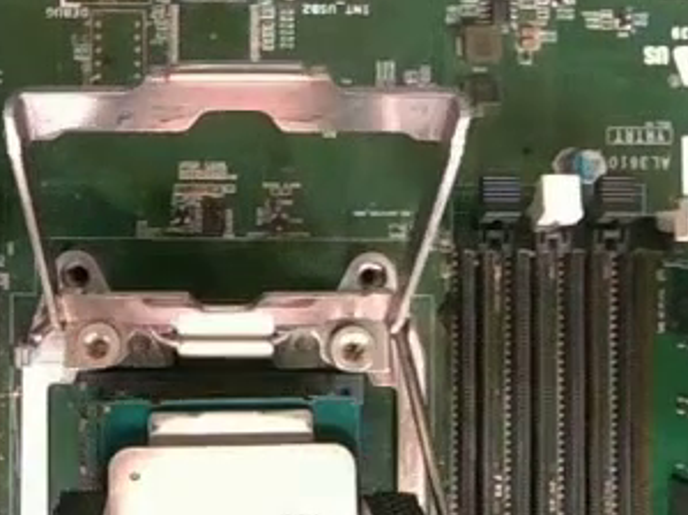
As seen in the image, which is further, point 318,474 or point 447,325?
point 447,325

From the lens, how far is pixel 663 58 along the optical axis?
185 mm

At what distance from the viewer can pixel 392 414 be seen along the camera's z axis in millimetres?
178

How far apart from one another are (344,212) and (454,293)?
26 mm

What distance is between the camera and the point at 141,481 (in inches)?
6.14

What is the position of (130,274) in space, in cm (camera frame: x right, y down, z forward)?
(-4.0, 0.3, 17.0)

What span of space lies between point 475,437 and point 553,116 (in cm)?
6.3

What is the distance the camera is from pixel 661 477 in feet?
0.584

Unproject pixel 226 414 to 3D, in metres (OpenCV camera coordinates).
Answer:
(-0.021, 0.028, 0.163)

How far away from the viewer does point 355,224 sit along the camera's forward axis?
177 millimetres

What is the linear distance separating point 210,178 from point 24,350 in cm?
4.8

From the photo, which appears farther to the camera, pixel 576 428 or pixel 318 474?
pixel 576 428

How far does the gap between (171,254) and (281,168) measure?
26 millimetres

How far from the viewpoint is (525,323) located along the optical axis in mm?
180

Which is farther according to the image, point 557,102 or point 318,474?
point 557,102

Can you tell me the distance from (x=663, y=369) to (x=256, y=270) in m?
0.075

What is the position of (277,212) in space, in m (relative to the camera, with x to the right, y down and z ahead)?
(-0.013, -0.009, 0.174)

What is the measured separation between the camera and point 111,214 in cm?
16.9

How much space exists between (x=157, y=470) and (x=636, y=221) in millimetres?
97

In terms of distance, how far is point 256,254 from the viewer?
174mm

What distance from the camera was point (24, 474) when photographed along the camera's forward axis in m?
0.167
